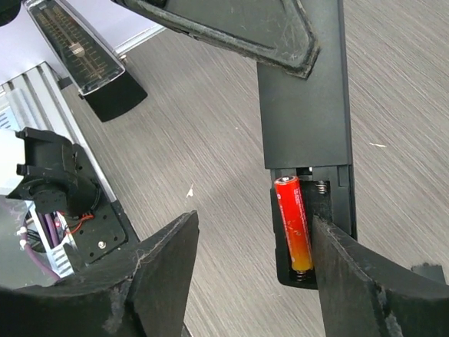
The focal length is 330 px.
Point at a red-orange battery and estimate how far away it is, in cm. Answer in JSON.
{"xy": [286, 184], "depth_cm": 13.9}
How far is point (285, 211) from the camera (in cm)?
14.3
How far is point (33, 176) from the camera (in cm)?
37.1
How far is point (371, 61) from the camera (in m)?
0.559
